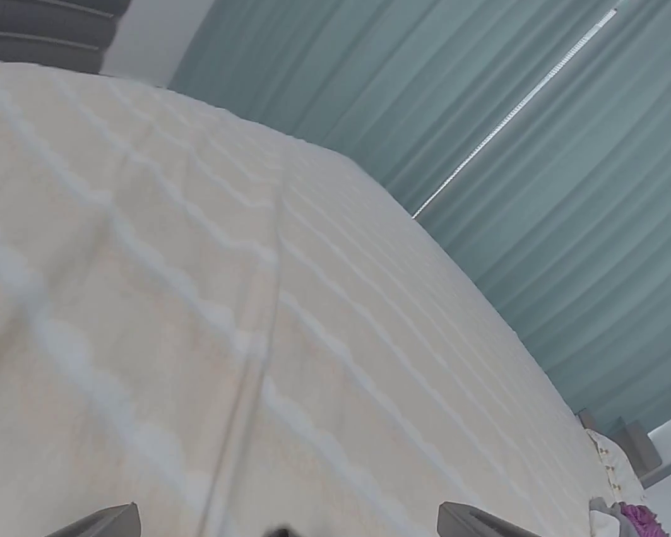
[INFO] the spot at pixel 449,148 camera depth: 142.7 centimeters
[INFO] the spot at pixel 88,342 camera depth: 10.9 centimeters
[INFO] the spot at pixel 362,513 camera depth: 13.8 centimeters
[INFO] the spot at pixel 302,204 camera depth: 42.7 centimeters
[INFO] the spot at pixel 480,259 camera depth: 145.1 centimeters
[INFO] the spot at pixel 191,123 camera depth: 40.3 centimeters
